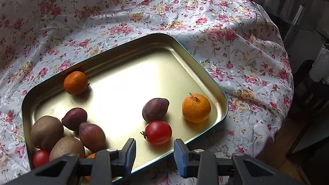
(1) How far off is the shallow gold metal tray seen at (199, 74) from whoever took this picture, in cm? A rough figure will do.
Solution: About 30 centimeters from the camera.
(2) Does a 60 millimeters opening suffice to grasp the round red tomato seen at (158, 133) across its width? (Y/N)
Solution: Y
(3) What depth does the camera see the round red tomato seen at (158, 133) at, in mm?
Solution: Maybe 237 millimeters.
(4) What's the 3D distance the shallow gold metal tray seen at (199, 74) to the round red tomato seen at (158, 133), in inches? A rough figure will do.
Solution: Best guess: 5 inches.
